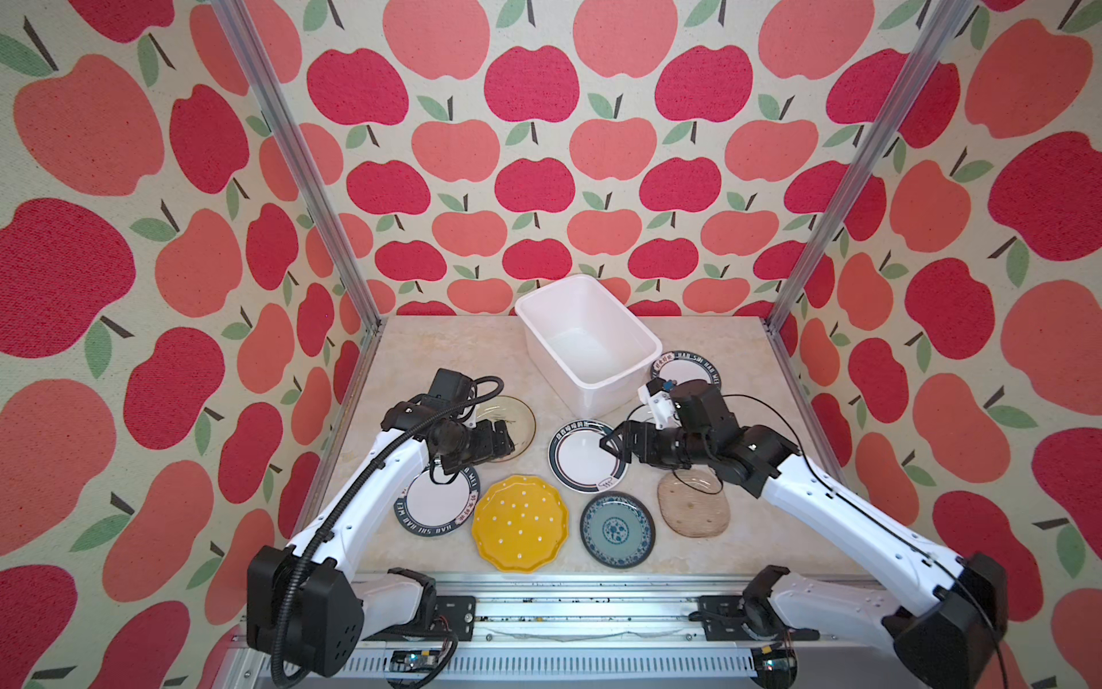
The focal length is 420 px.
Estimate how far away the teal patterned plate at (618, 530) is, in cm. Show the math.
Edge pixels: (579, 530), (656, 530)
Real span ~ 15.4 cm
Span in the image = 656 - 579 = 77 px
Depth = focal length * real span / span in the image = 420 * 15.4 / 77 = 84.0 cm
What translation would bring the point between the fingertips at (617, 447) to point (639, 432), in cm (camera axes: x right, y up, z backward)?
2.2, 4.2, 8.3
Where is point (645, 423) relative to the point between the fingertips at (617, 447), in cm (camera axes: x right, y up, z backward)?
2.9, 5.8, 9.4
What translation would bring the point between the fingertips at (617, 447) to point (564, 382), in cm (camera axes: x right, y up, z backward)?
-9.3, 11.2, -13.2
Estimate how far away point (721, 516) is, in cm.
86.6
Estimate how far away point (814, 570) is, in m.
0.812
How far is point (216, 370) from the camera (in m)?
0.697
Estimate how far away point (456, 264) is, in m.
1.129
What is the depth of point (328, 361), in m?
1.047
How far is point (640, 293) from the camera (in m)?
1.209
